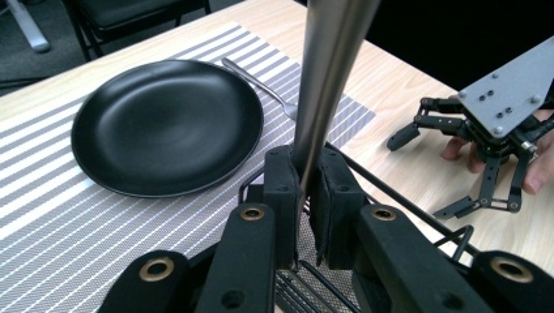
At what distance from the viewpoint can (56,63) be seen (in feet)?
4.30

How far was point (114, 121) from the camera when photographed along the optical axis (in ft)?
1.10

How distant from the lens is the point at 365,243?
2.71 inches

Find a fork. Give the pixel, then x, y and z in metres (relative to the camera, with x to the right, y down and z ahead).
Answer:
[260, 82], at (-0.023, -0.105, 0.401)

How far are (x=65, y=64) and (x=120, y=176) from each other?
1382 mm

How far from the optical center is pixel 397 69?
0.45m

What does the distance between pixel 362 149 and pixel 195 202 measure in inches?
8.26

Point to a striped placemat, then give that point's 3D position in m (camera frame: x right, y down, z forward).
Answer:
(52, 215), at (-0.220, 0.058, 0.276)

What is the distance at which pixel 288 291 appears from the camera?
0.25 m

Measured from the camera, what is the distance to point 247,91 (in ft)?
1.18

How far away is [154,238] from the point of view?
0.891 ft

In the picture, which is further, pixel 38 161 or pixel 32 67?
pixel 32 67

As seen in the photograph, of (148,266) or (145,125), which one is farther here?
(145,125)

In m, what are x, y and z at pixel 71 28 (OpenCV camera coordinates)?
(-1.068, -0.669, 1.459)

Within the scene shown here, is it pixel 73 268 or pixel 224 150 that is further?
pixel 224 150

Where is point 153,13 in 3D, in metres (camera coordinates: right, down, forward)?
(-0.395, -0.459, 0.901)

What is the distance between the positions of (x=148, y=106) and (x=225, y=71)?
0.11 meters

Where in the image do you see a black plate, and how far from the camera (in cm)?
[166,124], 34.2 cm

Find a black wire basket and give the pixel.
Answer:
(392,201)

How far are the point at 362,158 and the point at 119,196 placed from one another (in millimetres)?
277

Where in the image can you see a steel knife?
(331,71)

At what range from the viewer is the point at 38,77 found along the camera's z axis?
1.25 m
